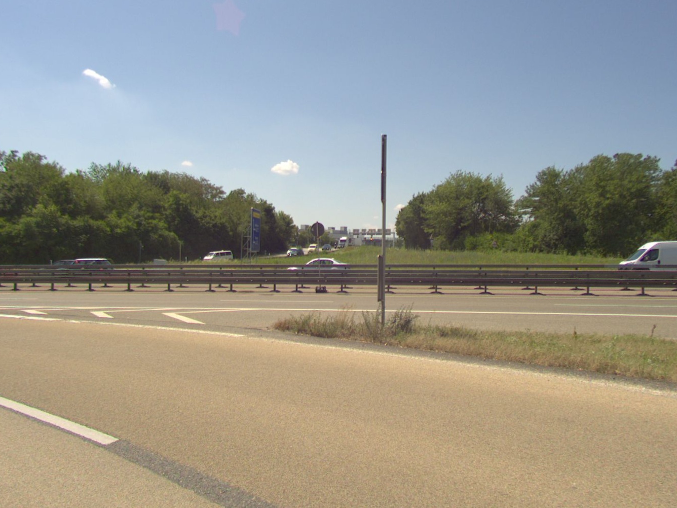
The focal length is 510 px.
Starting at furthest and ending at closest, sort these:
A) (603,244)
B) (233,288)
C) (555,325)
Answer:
(603,244) → (233,288) → (555,325)

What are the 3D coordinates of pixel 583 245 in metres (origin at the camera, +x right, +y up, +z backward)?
(31.78, 1.16, -66.95)

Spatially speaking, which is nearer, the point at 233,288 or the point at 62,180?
the point at 233,288

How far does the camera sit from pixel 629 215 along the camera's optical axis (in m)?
67.5

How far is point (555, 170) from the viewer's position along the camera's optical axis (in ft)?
227

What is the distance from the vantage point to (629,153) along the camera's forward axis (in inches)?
2814

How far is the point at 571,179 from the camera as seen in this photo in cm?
7162

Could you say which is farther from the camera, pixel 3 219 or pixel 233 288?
pixel 3 219

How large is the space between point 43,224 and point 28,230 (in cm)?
222

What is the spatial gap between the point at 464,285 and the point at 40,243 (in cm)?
6439

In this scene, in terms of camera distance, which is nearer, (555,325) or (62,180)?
(555,325)

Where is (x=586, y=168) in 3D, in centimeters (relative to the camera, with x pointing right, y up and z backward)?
(3338, 1128, -6927)

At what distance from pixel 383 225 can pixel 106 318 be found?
22.2 feet

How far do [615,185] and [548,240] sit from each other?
11.1 meters

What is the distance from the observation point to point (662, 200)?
59.8m

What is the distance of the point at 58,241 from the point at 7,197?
8.91 metres

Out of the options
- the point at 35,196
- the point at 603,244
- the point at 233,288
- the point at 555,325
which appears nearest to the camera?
the point at 555,325

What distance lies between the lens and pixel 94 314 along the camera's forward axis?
1183 cm

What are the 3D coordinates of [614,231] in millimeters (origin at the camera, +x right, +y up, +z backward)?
(34567, 2705, -64615)

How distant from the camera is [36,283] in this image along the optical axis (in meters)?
23.4

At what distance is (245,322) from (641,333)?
24.2 ft

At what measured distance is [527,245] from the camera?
73364mm

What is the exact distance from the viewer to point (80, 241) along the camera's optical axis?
6895 centimetres
